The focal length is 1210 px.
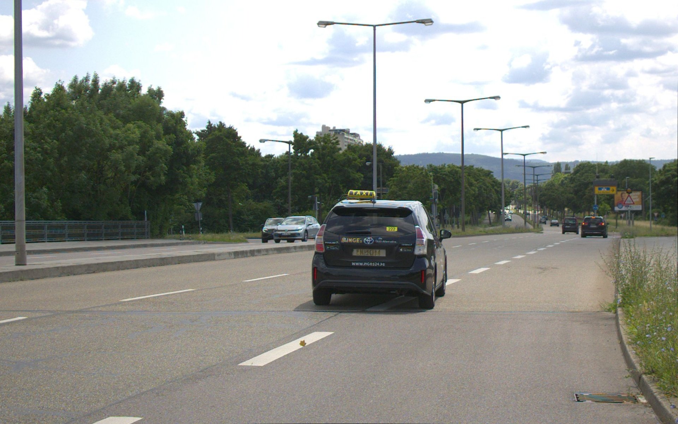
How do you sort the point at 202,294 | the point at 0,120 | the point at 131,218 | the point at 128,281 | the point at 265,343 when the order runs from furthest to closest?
the point at 131,218, the point at 0,120, the point at 128,281, the point at 202,294, the point at 265,343

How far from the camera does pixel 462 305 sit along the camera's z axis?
726 inches

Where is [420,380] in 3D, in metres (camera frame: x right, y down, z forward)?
(0.73, 1.50, 10.58)

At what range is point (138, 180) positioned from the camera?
66.1m

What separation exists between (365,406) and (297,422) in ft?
2.79

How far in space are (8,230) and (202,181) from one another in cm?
2012

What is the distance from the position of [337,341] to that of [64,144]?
5090cm

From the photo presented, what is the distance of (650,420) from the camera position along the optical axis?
8723 mm

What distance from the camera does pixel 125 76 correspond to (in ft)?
241

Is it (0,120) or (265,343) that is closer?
(265,343)

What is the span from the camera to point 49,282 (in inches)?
853

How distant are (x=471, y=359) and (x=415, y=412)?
3161mm

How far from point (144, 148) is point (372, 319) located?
50021 mm

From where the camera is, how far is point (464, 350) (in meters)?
12.8

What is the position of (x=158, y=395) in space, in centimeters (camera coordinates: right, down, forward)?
(-140, 147, 950)

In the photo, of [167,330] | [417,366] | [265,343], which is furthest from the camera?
[167,330]

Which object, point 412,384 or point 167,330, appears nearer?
point 412,384

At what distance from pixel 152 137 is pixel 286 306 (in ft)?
174

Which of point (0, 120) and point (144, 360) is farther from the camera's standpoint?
point (0, 120)

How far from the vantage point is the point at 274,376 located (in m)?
10.8

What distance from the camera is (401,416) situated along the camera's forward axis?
881 cm

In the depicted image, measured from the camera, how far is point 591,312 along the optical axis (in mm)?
17538

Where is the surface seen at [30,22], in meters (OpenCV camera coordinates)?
(-5.97, -3.58, 23.56)
